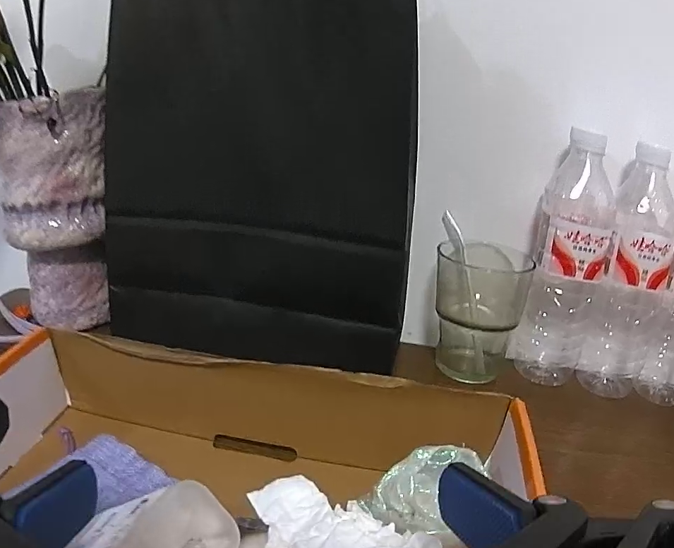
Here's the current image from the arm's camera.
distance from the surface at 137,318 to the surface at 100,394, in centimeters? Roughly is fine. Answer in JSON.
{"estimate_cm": 10}

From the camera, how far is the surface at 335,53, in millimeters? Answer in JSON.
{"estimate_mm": 346}

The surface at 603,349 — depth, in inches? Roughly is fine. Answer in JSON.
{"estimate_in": 17}

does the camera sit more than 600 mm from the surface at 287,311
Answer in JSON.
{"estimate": false}

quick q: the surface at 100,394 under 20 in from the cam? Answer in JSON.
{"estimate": true}

